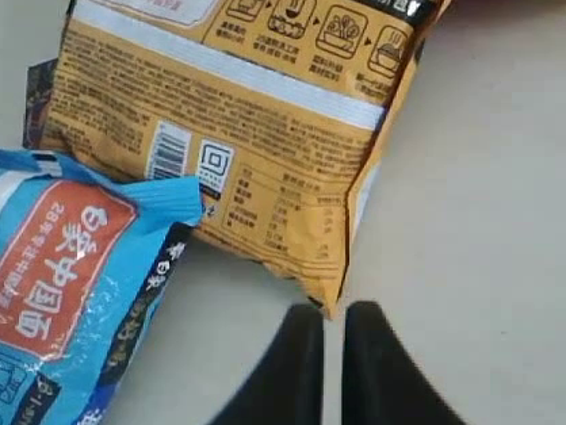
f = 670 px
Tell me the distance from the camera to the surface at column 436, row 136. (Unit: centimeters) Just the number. 28.5
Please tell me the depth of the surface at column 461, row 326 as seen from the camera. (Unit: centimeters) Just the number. 25.6
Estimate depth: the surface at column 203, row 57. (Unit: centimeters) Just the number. 26.3
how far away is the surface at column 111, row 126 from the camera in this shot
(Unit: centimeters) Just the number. 29.1
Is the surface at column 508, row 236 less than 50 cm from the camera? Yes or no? Yes
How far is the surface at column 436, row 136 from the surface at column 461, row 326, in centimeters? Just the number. 8.2
